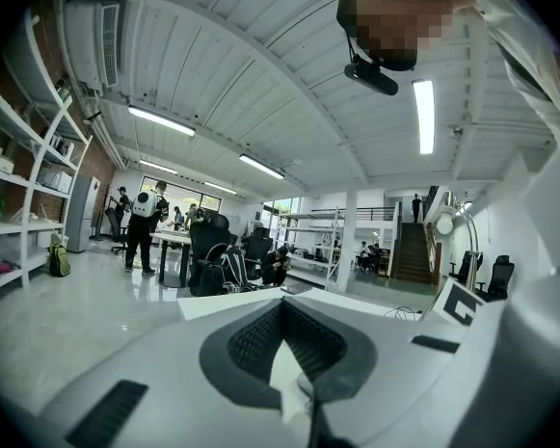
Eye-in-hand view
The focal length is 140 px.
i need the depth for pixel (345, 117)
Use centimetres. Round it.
184 cm
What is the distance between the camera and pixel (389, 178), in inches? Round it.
120 in
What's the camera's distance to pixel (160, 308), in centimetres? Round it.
133 cm
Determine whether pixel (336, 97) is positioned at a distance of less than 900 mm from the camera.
no
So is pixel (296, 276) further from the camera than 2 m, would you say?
yes
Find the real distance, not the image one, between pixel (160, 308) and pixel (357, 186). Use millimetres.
4691 mm
